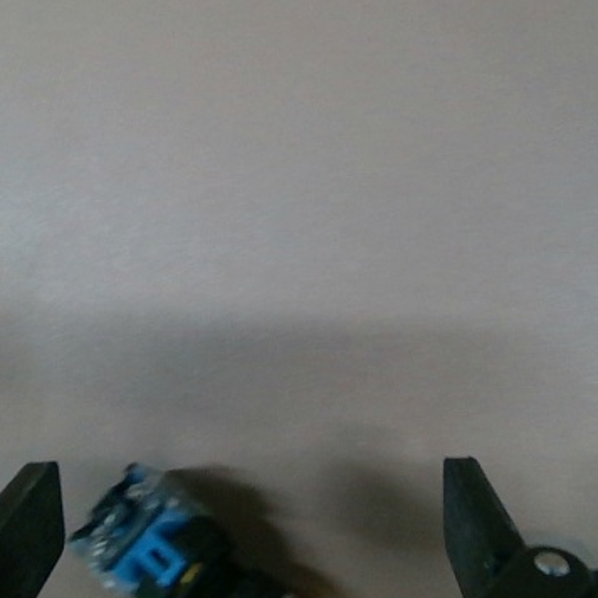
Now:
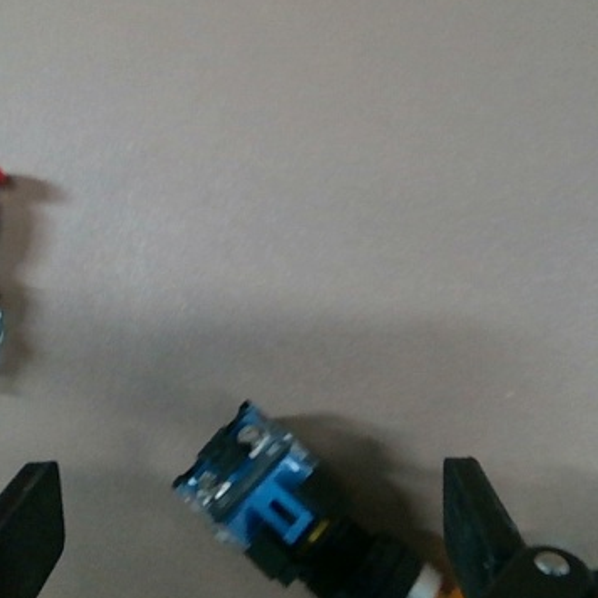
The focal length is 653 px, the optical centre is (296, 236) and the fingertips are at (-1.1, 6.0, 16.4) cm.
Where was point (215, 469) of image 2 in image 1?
[108, 523]
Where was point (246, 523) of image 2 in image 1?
[131, 570]
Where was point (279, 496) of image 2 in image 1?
[157, 545]
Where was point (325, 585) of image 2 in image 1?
out of view
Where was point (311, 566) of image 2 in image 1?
out of view
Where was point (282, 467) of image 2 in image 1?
[160, 519]
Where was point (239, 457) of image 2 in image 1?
[127, 512]
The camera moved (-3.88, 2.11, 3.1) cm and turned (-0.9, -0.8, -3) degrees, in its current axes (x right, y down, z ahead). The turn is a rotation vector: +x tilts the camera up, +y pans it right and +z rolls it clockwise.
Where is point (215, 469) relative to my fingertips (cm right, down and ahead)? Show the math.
Match in image 1: (108, 523)
Lens distortion: small
Without the rotation = (108, 523) rotated by (0.9, 0.8, 3) degrees = (105, 500)
Parallax in x = 105 − 215 = -110 px
Pixels from centre = 105 − 296 = -191 px
Depth = (focal length × move right − pixels from centre × move ahead) ÷ parallax = (653 × (-3.88) − (-191) × 3.1) ÷ (-110) = (-2533.64 − (-592.1)) ÷ (-110) = -1941.54 ÷ (-110) = 17.7 cm
Right of the camera = (x − centre x) × depth ÷ focal length = (215 − 296) × 17.7 ÷ 653 = -2.2 cm
Down from the camera = (y − centre y) × depth ÷ focal length = (469 − 236) × 17.7 ÷ 653 = 6.3 cm
From the fingertips = (right, down, depth) − fingertips = (-2.2, 6.3, 17.7) − (-1.1, 6.0, 16.4) = (-1.1, 0.3, 1.3) cm
Would closing now pinch that exact spot? maybe
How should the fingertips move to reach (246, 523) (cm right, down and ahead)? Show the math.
Match in image 1: (131, 570)
Lens distortion: small
Without the rotation = (131, 570) rotated by (0.9, 0.8, 3) degrees = (125, 547)
Parallax in x = 125 − 246 = -121 px
Pixels from centre = 125 − 296 = -171 px
Depth = (focal length × move right − pixels from centre × move ahead) ÷ parallax = (653 × (-3.88) − (-171) × 3.1) ÷ (-121) = (-2533.64 − (-530.1)) ÷ (-121) = -2003.54 ÷ (-121) = 16.6 cm
Right of the camera = (x − centre x) × depth ÷ focal length = (246 − 296) × 16.6 ÷ 653 = -1.3 cm
Down from the camera = (y − centre y) × depth ÷ focal length = (523 − 236) × 16.6 ÷ 653 = 7.3 cm
From the fingertips = (right, down, depth) − fingertips = (-1.3, 7.3, 16.6) − (-1.1, 6.0, 16.4) = (-0.2, 1.3, 0.2) cm
Would closing now pinch that exact spot? maybe
